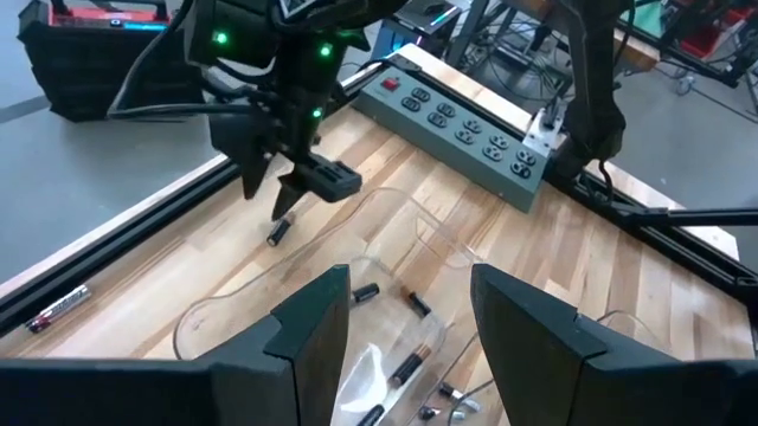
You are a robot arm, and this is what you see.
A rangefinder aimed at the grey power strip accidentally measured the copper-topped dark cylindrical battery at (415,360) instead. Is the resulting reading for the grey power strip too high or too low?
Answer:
too low
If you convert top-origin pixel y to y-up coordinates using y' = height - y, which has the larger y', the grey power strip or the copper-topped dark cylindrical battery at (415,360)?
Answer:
the grey power strip
